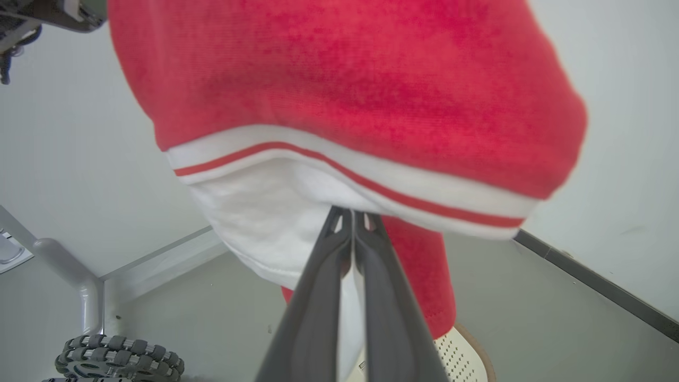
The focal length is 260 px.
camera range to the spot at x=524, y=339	564 millimeters
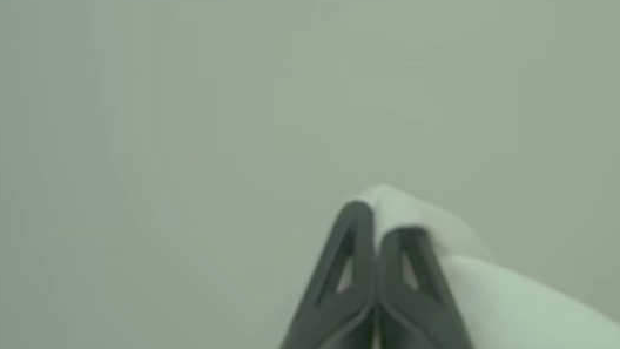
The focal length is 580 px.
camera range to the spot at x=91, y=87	430 millimeters
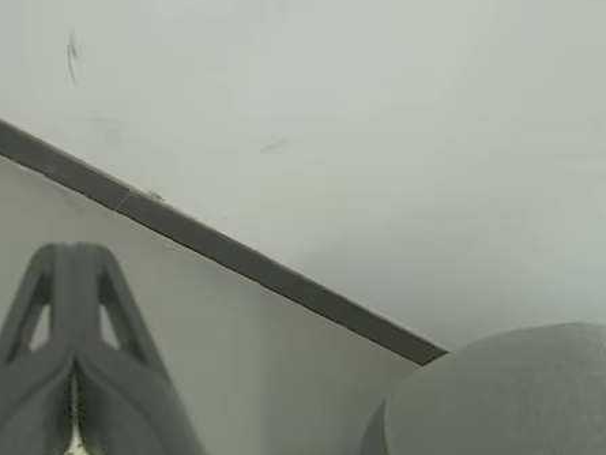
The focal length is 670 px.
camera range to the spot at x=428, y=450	741 millimeters
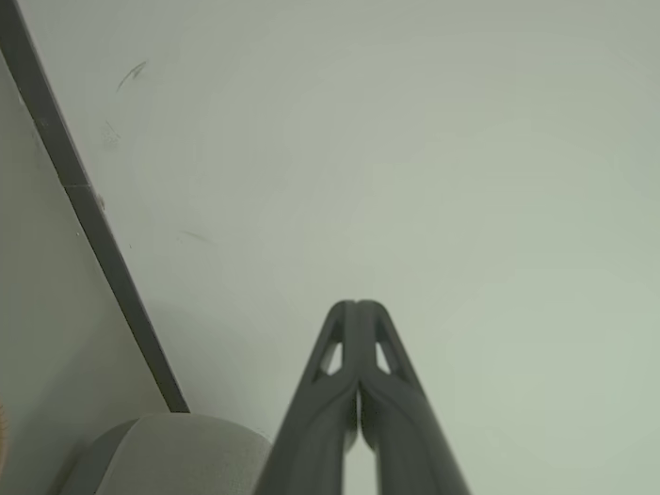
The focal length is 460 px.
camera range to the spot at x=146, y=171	755 millimeters
